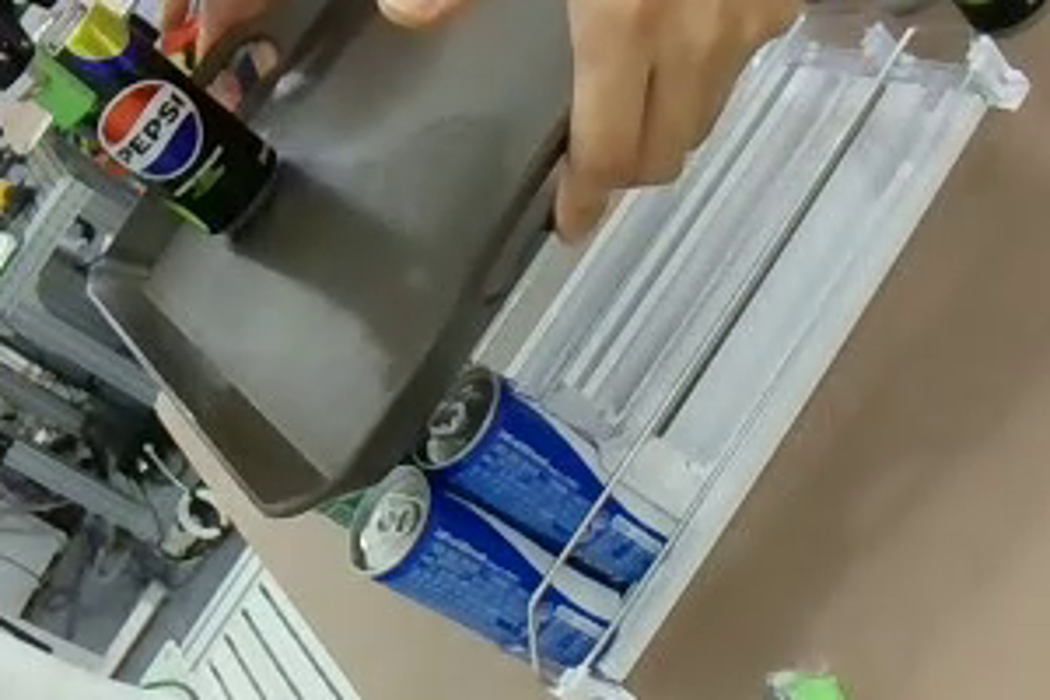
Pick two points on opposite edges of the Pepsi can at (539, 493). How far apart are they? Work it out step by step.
True size ≈ 4.8 cm
Endpoints: (512, 528), (579, 442)
Size in pixels = √((579 − 512)² + (528 − 442)²) = 109 px
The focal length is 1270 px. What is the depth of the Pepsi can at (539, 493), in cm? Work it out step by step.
Distance = focal length × true size / size in pixels = 1270 × 4.8 / 109 = 55.9 cm
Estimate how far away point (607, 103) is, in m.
0.42
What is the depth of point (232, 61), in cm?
74.0
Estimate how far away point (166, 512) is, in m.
2.87
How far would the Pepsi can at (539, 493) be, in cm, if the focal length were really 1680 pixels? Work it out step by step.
Distance = focal length × true size / size in pixels = 1680 × 4.8 / 109 = 74.0 cm
